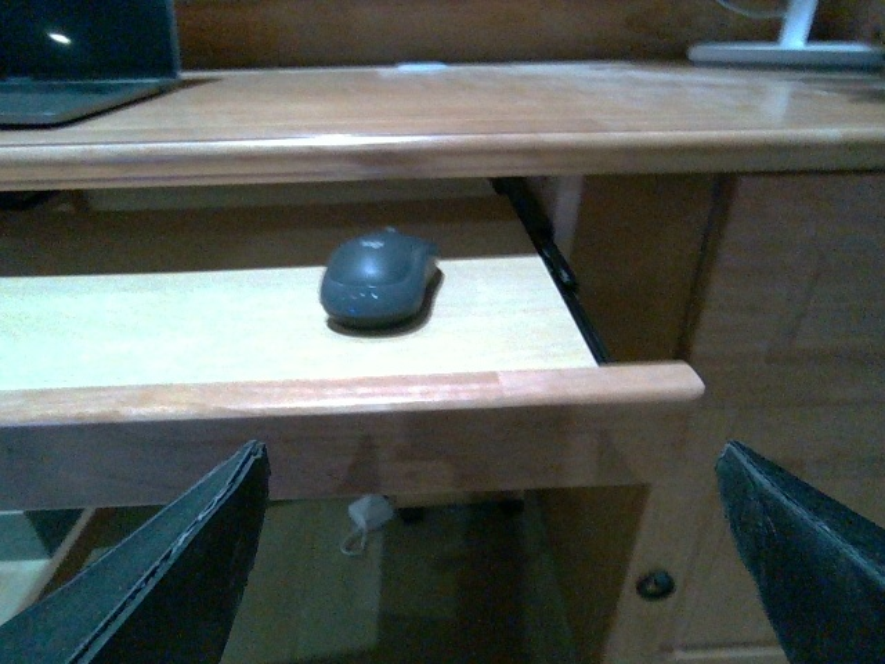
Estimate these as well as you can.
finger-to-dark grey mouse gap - 19 cm
